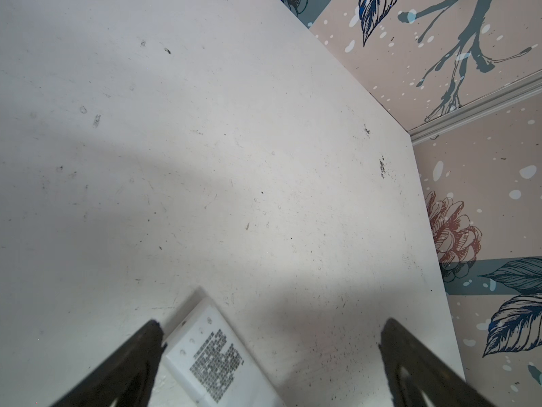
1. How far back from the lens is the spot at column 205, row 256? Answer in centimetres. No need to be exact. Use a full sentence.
In camera coordinates, the spot at column 205, row 256 has a depth of 21cm.
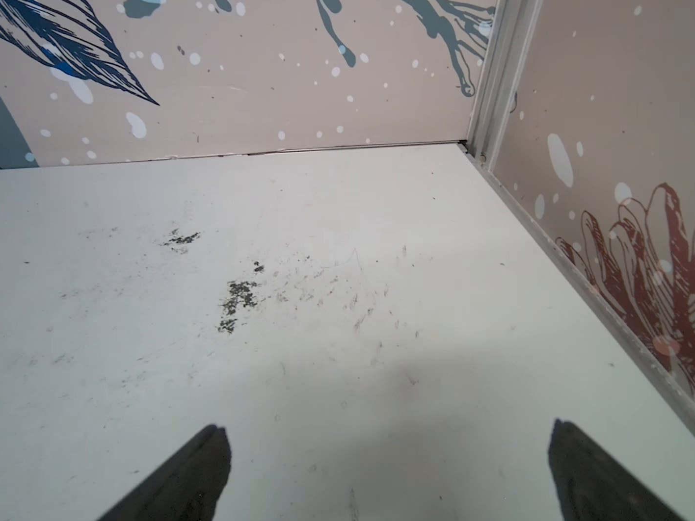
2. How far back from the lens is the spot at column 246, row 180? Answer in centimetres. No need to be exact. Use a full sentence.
In camera coordinates, the spot at column 246, row 180 has a depth of 39cm.
